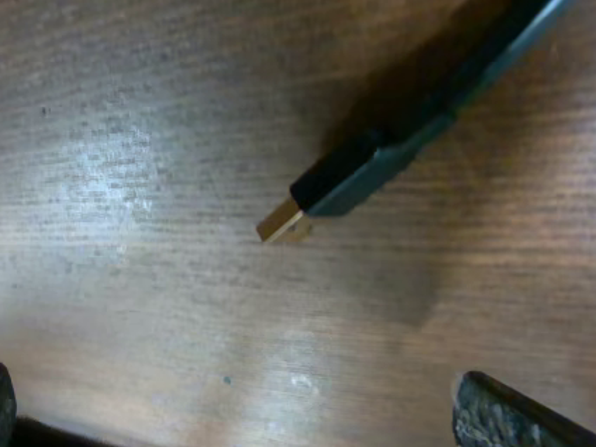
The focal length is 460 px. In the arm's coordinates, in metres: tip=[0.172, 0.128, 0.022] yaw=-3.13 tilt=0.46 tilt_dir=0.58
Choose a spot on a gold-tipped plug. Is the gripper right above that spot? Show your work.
Gold-tipped plug: at (284, 227)
Spot straight below the gripper: (289, 281)
Gap right in the picture ≈ 0.002 m
Gap up in the picture ≈ 0.031 m
Picture right, in the arm's axes = (cos(yaw), sin(yaw)) = (cos(-3.13), sin(-3.13)) = (-1.000, -0.012)
Picture up, in the arm's axes = (-sin(yaw), cos(yaw)) = (0.012, -1.000)
Move = gap right · picture right + gap up · picture up = 0.002 · (-1.000, -0.012) + 0.031 · (0.012, -1.000) = (-0.002, -0.031) m
Goal = tip + move = (0.172, 0.128) + (-0.002, -0.031) = (0.170, 0.097) m
Length of the move = √((-0.002)² + (-0.031)²) = 0.031 m
Lined up (within 0.02 m)? 0.031 ≥ 0.02, so no
